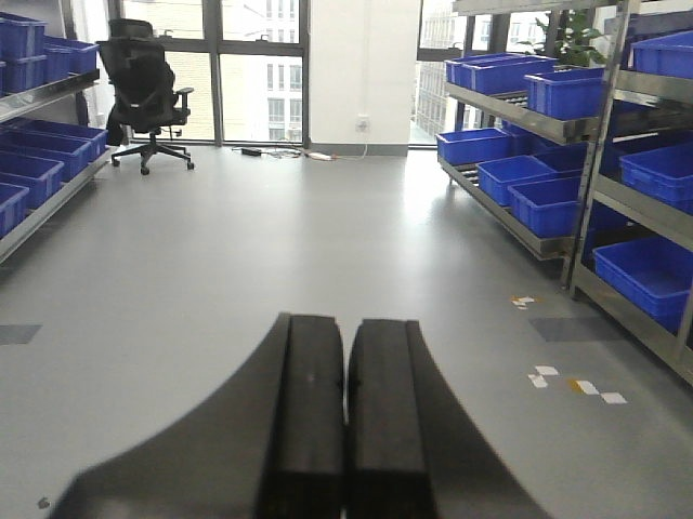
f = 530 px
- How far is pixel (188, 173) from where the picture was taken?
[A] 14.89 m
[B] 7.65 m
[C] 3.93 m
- [C]
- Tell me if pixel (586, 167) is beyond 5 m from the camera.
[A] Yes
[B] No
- [B]
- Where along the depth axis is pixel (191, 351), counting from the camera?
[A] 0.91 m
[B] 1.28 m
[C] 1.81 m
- [C]
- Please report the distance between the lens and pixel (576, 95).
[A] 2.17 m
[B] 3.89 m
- [A]
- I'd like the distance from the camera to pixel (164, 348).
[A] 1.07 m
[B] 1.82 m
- [B]
